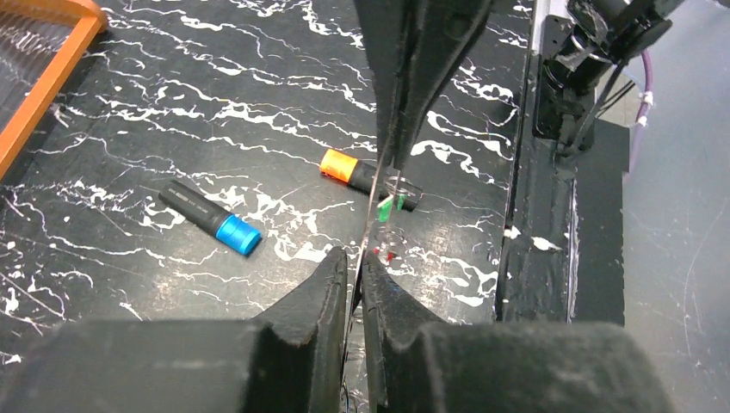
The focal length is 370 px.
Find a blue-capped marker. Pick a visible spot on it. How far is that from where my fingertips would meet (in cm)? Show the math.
Where the fingertips would meet: pixel (352, 254), depth ≈ 14.9 cm
Blue-capped marker: pixel (206, 214), depth ≈ 34.5 cm
Ahead = object depth - fingertip depth = 34.5 - 14.9 = 19.6 cm
Right of the fingertips ≈ -13.9 cm
Down from the fingertips ≈ -1.4 cm
Distance = √(ahead² + right² + down²) = √(19.6² + (-13.9)² + (-1.4)²) = 24.1 cm
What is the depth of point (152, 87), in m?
0.410
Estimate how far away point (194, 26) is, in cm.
44.8
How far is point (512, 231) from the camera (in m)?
0.383
